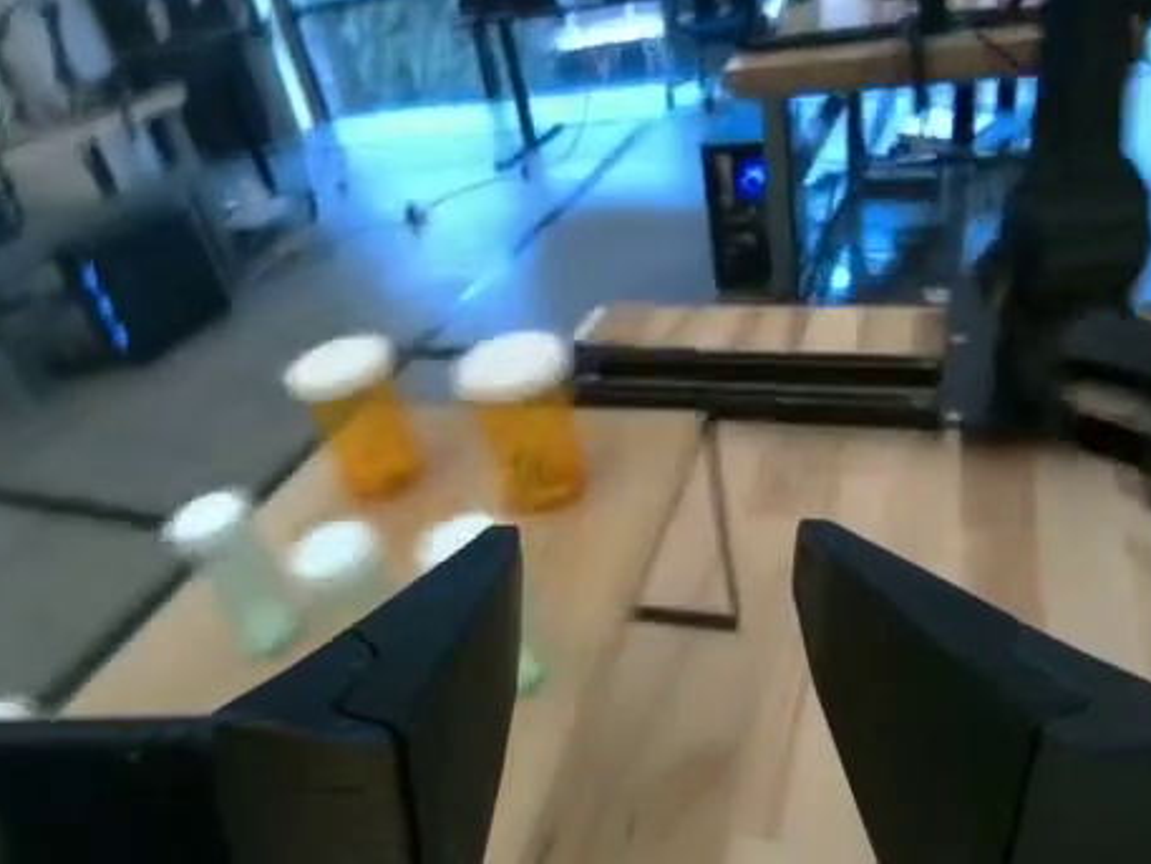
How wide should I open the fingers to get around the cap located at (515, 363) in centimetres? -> 4.6 centimeters
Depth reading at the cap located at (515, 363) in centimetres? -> 32.6 centimeters
